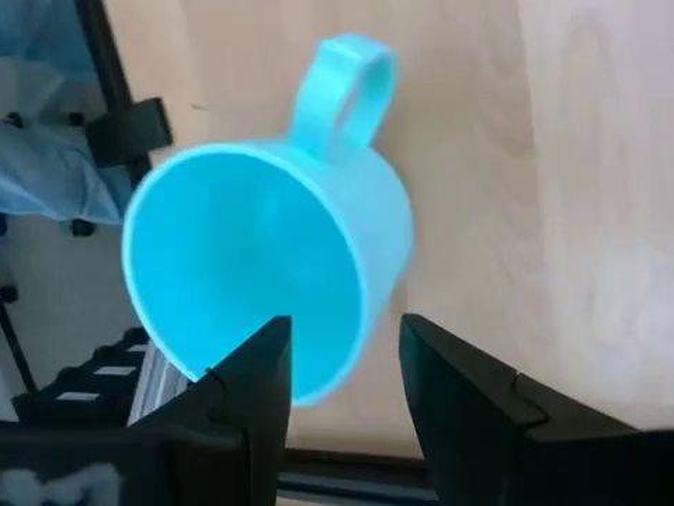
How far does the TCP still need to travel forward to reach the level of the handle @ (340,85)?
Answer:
3 centimeters.
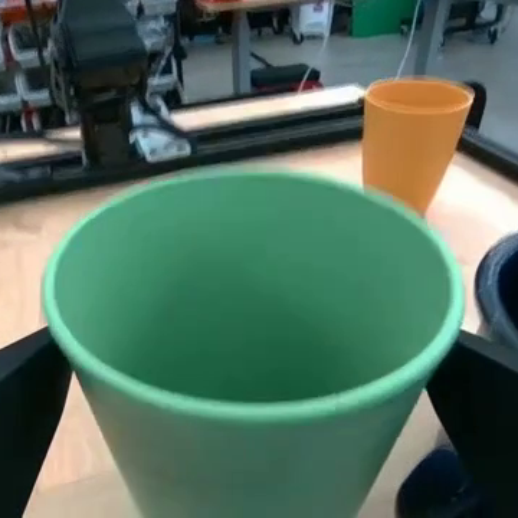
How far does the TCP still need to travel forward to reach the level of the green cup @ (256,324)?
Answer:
4 centimeters.
